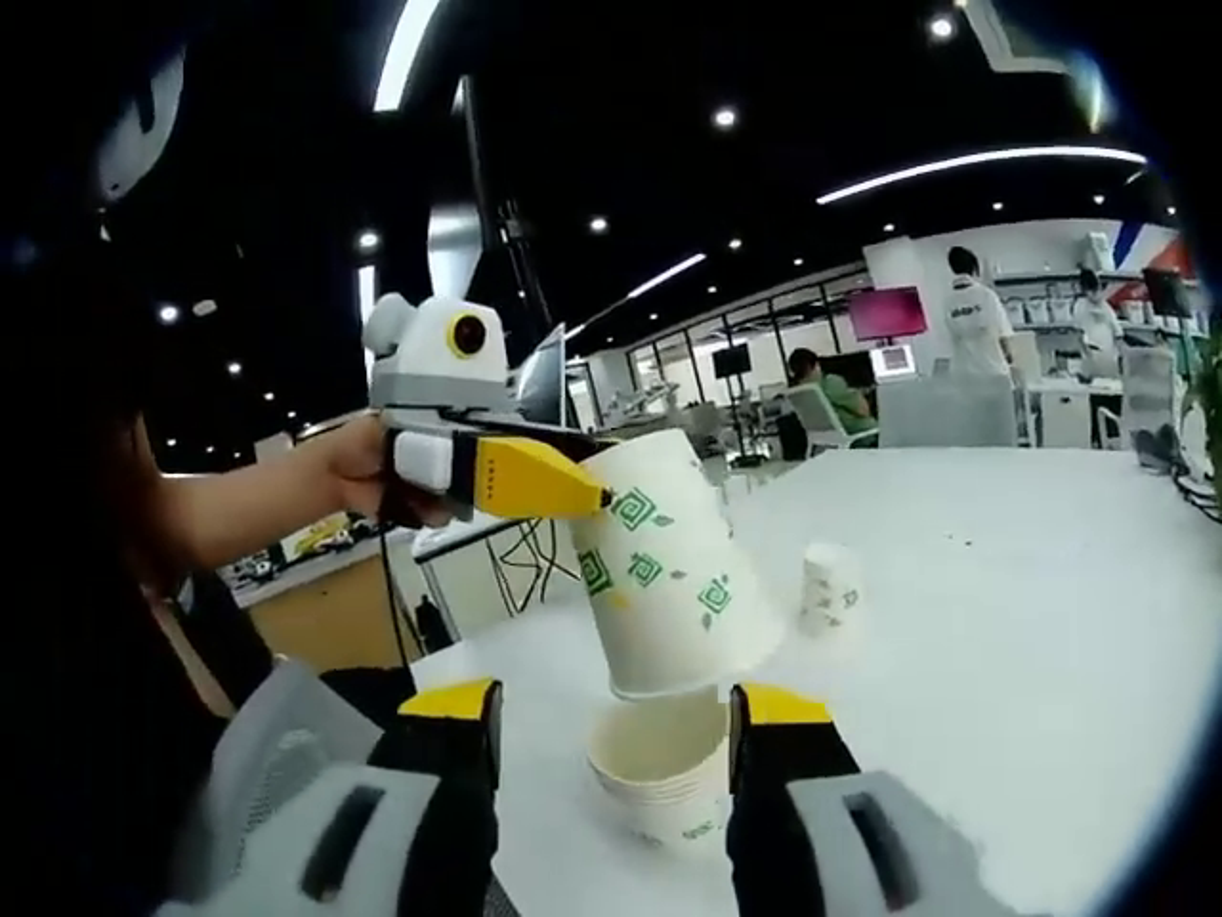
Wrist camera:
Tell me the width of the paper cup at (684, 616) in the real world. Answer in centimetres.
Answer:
5.3 cm
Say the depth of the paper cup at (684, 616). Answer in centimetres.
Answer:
12.1 cm
